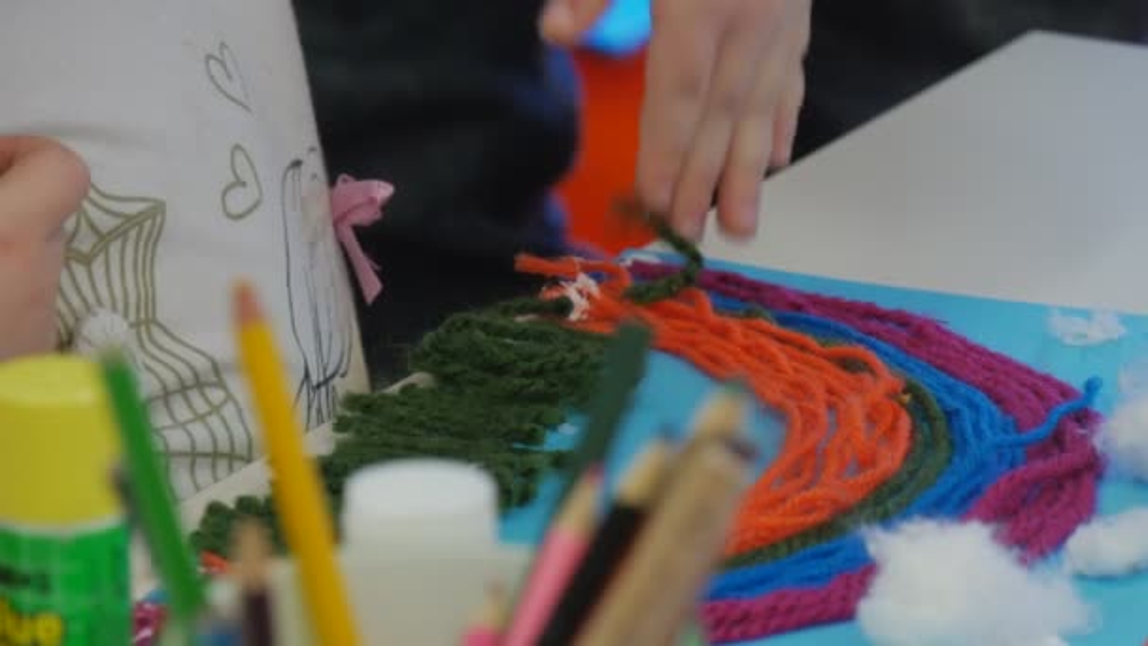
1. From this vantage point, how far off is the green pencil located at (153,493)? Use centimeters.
I'd say 50.4 cm.
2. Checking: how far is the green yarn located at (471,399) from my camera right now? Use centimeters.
83.6 cm.
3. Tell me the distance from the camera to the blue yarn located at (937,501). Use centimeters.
77.7 cm from the camera.
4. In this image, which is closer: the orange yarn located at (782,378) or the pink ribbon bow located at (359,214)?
The orange yarn is closer to the camera.
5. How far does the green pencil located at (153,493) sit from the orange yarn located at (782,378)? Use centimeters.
38.0 cm
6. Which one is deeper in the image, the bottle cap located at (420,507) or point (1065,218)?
The farther one is point (1065,218).
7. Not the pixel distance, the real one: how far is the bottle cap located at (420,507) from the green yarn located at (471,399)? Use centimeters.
roughly 28.5 cm
